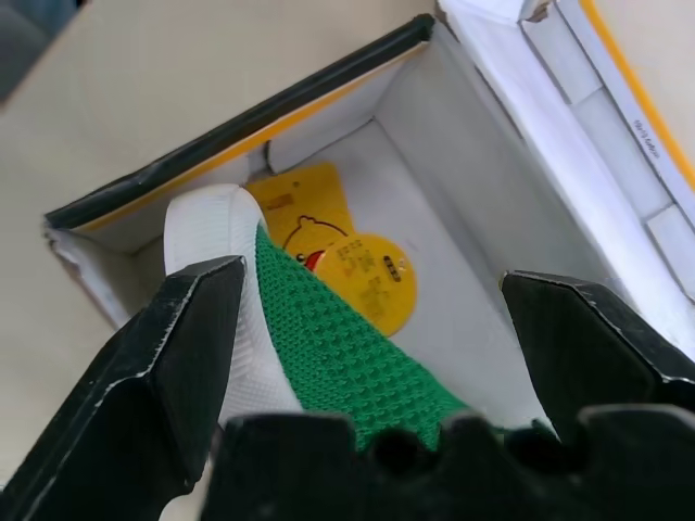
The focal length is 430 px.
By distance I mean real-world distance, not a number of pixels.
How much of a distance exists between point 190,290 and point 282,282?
42mm

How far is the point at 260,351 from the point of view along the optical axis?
10.6 centimetres

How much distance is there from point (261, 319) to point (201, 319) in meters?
0.036

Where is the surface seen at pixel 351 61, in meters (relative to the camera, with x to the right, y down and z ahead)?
(0.003, -0.058, 0.125)

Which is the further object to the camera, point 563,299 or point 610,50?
point 610,50

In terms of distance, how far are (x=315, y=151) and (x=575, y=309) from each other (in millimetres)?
132

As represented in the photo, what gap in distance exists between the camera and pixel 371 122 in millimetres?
193

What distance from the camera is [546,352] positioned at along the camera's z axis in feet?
0.270

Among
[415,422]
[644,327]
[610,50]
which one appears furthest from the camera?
[610,50]

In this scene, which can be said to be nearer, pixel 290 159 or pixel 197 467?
pixel 197 467

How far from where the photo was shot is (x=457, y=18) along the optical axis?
0.131 m

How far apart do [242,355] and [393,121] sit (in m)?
0.123

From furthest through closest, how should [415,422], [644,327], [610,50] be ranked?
1. [610,50]
2. [415,422]
3. [644,327]

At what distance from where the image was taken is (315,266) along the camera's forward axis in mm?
166

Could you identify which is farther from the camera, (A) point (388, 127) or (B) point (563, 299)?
(A) point (388, 127)

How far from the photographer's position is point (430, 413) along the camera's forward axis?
0.110 metres

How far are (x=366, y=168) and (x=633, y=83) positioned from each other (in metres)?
0.104

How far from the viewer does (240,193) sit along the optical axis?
121 millimetres

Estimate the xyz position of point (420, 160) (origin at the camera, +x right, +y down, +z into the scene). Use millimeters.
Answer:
(34, -43, 185)

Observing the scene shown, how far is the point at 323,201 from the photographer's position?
0.177m

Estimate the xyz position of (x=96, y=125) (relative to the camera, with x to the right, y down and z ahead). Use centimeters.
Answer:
(-9.6, -5.3, 16.5)

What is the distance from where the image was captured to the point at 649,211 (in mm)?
153
